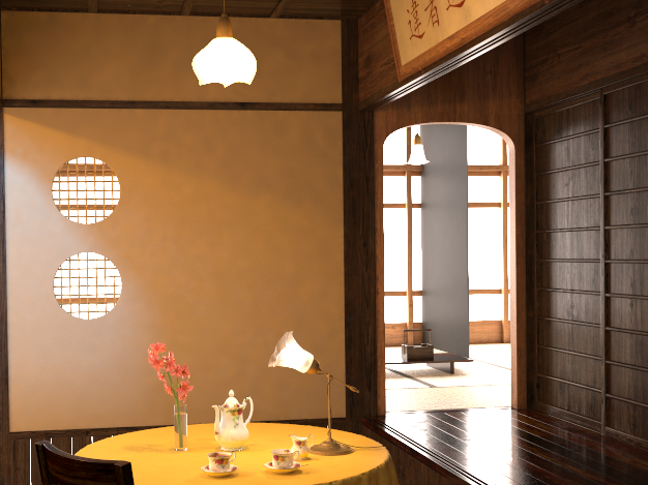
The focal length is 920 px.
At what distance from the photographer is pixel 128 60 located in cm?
571

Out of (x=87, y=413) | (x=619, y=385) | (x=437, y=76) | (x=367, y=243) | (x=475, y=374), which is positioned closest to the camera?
(x=437, y=76)

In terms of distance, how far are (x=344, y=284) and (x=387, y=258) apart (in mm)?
8930

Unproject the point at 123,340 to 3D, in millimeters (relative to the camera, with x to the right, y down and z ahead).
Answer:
(-1258, 618, 5673)

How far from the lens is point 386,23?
5476 millimetres

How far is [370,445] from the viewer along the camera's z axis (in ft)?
12.9

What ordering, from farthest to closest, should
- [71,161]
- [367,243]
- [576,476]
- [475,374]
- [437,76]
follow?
[71,161], [475,374], [367,243], [437,76], [576,476]

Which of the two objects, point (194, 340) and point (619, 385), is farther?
point (194, 340)

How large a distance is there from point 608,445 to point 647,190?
4.60 ft

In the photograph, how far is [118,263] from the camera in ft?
18.6

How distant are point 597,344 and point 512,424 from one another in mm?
713

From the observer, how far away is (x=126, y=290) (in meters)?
5.68

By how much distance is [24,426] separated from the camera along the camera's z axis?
5.52 meters

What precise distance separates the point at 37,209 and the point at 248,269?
1.37 meters

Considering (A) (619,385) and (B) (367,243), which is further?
(B) (367,243)

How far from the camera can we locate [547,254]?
6181 millimetres

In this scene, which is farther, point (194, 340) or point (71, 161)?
point (71, 161)

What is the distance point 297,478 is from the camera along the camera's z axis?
335cm

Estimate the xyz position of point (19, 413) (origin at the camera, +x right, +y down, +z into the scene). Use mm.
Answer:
(-1881, 1054, 5511)

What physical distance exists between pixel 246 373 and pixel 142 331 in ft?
2.38

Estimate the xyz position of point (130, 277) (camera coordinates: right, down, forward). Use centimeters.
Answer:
(-121, 22, 569)

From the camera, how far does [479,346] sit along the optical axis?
410 inches

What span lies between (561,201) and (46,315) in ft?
10.9
